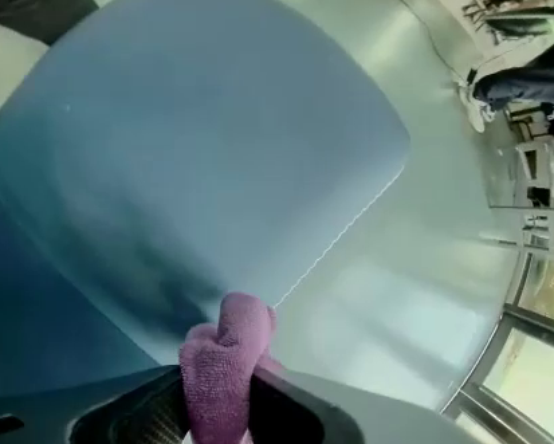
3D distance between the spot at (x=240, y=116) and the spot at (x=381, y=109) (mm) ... 161
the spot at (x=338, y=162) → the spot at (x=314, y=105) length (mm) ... 60
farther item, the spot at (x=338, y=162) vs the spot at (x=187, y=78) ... spot at (x=338, y=162)
